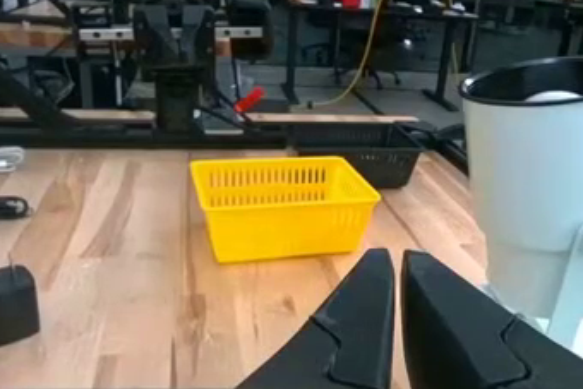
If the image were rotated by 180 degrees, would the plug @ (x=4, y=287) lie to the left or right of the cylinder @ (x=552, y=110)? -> Right
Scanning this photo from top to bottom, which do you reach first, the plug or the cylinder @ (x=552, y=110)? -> The cylinder
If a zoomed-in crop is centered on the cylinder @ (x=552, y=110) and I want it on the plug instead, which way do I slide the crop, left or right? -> Left
